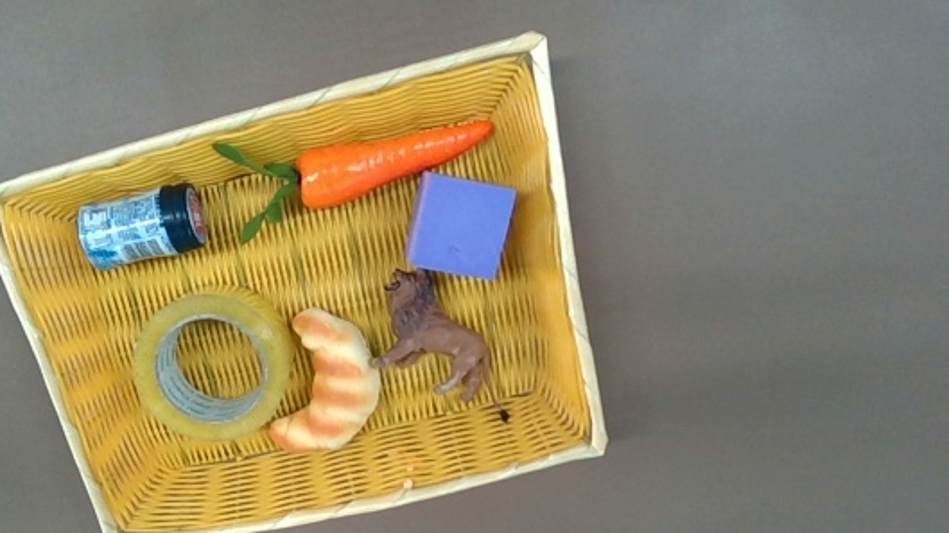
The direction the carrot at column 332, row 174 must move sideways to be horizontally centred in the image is right.
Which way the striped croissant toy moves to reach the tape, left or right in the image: left.
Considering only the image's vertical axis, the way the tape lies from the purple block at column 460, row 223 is down.
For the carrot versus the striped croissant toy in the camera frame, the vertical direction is up.
